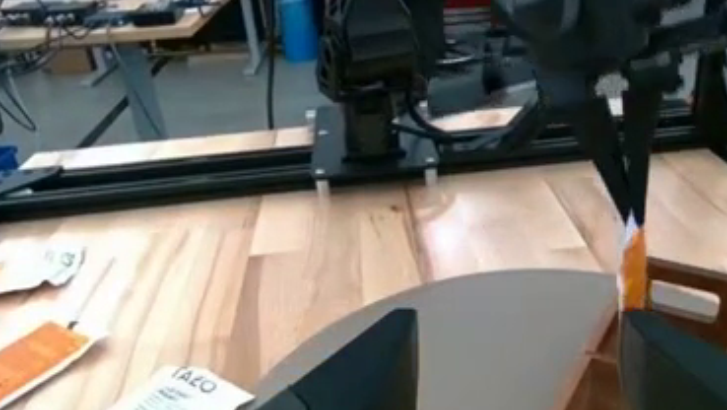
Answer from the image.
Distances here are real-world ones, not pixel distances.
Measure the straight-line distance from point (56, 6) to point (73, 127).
55.3 inches
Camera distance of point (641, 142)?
11.8 inches
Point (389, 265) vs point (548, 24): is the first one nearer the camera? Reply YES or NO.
NO
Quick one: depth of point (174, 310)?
19.4 inches
